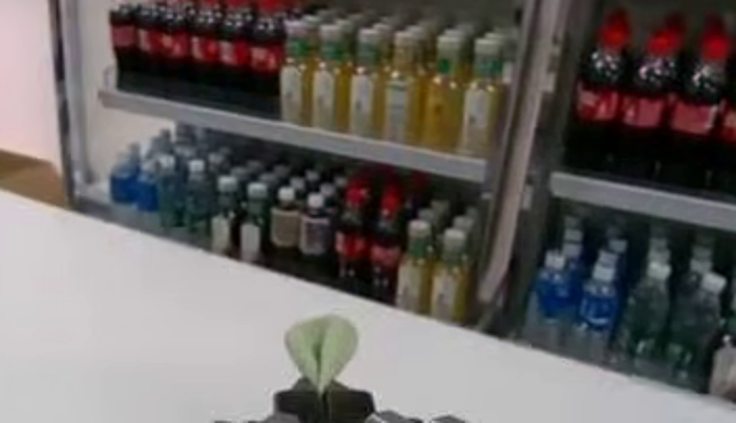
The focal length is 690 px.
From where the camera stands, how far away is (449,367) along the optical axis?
500 mm

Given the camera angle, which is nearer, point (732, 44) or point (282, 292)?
point (282, 292)

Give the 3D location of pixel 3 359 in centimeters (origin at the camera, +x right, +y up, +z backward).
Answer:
(-25.5, -10.3, -45.6)

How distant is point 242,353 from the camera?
0.492 m

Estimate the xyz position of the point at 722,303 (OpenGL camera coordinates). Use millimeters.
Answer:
(587, -155, -1197)

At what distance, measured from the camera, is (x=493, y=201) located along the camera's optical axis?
1.151 meters

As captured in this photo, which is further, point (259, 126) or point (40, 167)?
point (40, 167)

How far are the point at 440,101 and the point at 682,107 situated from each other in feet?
1.246

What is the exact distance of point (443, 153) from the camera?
4.076ft

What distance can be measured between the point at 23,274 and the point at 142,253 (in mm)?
104

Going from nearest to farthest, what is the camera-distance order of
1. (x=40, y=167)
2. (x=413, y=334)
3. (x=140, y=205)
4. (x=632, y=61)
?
(x=413, y=334) < (x=632, y=61) < (x=140, y=205) < (x=40, y=167)

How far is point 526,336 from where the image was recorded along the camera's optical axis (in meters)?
1.280

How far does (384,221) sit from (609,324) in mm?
437

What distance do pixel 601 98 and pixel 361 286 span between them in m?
0.563

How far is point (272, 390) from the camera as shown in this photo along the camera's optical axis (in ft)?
1.501

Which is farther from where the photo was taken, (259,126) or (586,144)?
(259,126)

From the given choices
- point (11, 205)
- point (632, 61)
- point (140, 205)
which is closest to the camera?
point (11, 205)

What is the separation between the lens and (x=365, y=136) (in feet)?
4.299

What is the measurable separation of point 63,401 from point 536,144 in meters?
0.886

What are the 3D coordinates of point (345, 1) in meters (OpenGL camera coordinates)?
(-0.055, 0.464, -1.563)

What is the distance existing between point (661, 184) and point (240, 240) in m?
0.815

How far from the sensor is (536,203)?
1168 millimetres

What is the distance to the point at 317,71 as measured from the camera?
4.293ft
